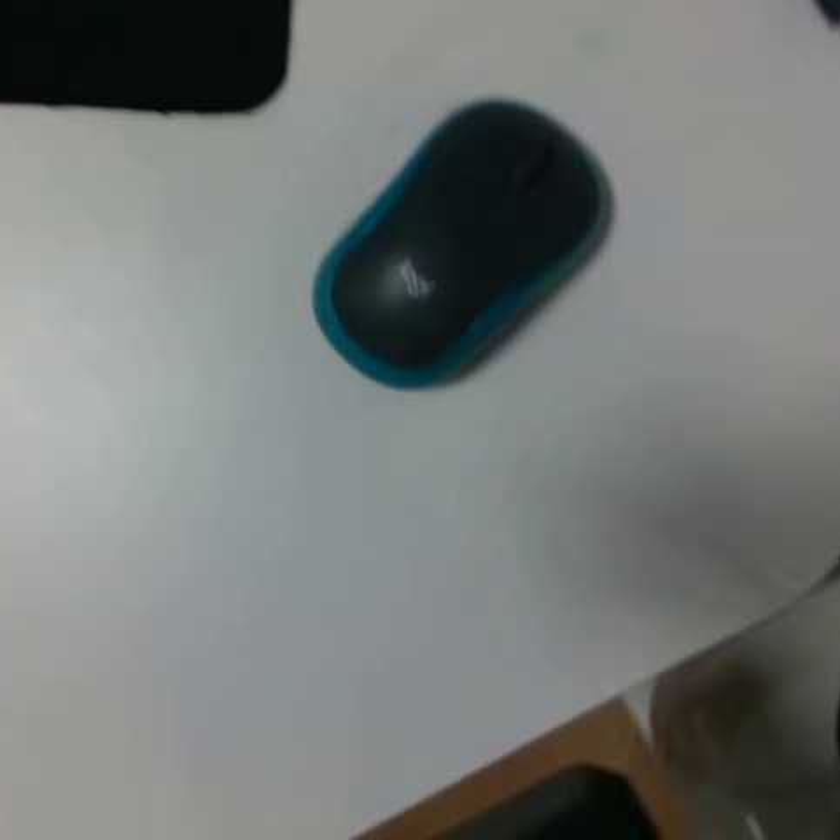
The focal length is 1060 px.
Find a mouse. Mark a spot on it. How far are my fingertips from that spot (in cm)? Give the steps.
Where the fingertips would meet: pixel (387, 685), depth ≈ 12.4 cm
Mouse: pixel (494, 210), depth ≈ 30.7 cm
Forward = object depth - fingertip depth = 30.7 - 12.4 = 18.3 cm
Right of the fingertips ≈ 3.6 cm
Down from the fingertips ≈ -9.2 cm
Straight-line distance = √(forward² + right² + down²) = √(18.3² + 3.6² + (-9.2)²) = 20.8 cm
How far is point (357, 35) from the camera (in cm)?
34.0
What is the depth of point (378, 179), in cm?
34.1
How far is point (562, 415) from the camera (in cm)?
34.1
